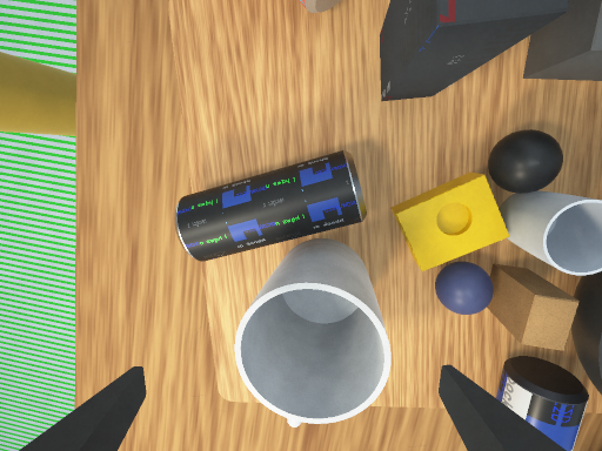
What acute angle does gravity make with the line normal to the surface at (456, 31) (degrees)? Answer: 90°
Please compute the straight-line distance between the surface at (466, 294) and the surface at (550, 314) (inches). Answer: 1.9 inches
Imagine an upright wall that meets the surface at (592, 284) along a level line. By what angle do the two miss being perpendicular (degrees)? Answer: 76°
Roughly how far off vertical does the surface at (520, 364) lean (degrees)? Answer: 0°
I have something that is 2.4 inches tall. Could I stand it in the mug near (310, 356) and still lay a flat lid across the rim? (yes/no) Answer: yes
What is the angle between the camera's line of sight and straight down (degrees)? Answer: 14°
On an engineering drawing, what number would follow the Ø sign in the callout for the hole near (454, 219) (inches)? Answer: 0.9 inches
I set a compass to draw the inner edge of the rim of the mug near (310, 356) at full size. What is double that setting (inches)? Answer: 3.1 inches
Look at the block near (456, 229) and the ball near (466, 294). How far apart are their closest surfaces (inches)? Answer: 0.3 inches
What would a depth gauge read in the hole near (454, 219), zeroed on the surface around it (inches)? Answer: 0.3 inches
